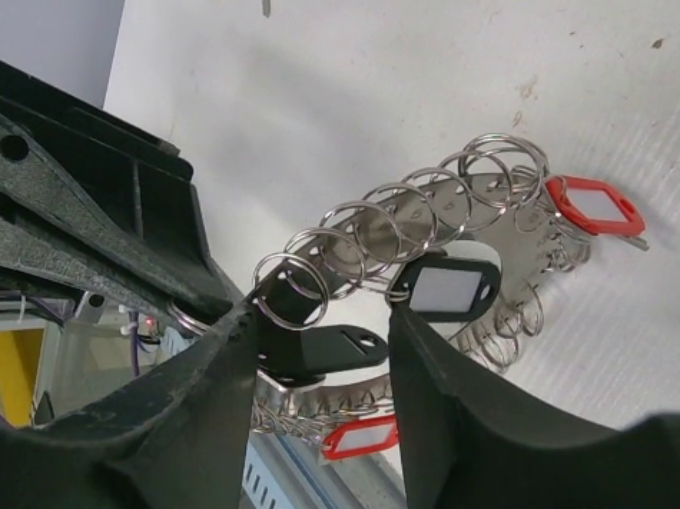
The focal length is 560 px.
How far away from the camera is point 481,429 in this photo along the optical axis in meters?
0.07

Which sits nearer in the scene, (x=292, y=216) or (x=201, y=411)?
(x=201, y=411)

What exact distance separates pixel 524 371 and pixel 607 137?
103mm

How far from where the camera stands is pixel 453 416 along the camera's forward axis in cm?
7.8

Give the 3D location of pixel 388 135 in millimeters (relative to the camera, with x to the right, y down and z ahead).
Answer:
(27, -66, 310)

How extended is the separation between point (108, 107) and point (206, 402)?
0.67m

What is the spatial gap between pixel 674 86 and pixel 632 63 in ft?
0.06

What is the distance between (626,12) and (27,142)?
218 mm

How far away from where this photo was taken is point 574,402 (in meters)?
0.23

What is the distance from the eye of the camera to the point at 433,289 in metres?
0.17

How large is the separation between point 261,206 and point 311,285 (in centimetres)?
26.3

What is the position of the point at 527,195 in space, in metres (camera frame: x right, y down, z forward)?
(0.060, -0.019, 0.180)

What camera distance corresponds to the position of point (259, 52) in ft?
1.35

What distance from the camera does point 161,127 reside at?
54.6cm

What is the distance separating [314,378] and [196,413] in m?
0.10

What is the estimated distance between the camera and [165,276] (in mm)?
156

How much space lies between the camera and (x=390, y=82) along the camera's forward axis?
1.015ft

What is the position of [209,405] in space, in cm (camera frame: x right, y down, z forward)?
(-2.1, 2.4, 8.8)

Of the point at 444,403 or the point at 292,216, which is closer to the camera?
the point at 444,403

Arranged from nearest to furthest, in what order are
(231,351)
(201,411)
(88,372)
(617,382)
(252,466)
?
1. (201,411)
2. (231,351)
3. (617,382)
4. (252,466)
5. (88,372)

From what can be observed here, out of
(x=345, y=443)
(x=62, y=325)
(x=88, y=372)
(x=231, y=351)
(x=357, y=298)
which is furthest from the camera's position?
(x=88, y=372)

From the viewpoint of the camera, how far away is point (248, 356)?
12.7 cm

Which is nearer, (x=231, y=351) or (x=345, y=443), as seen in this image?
(x=231, y=351)
